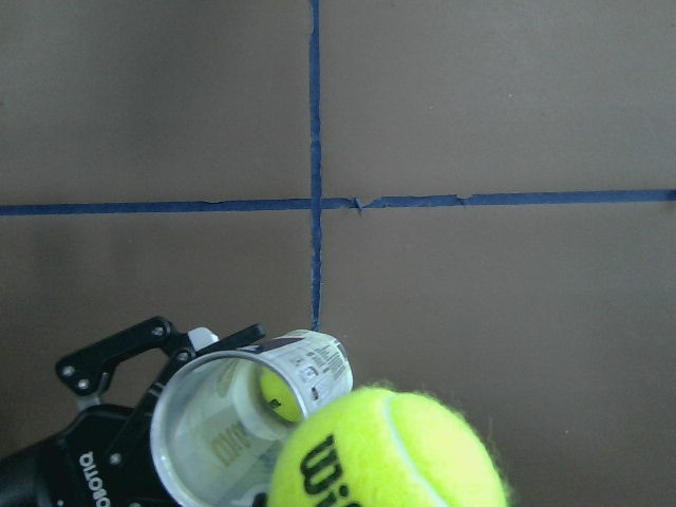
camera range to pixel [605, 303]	0.407 metres
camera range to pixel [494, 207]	0.425 metres
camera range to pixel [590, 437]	0.398 metres
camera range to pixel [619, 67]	0.425 metres
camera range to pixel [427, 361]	0.418 metres
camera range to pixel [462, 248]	0.425 metres
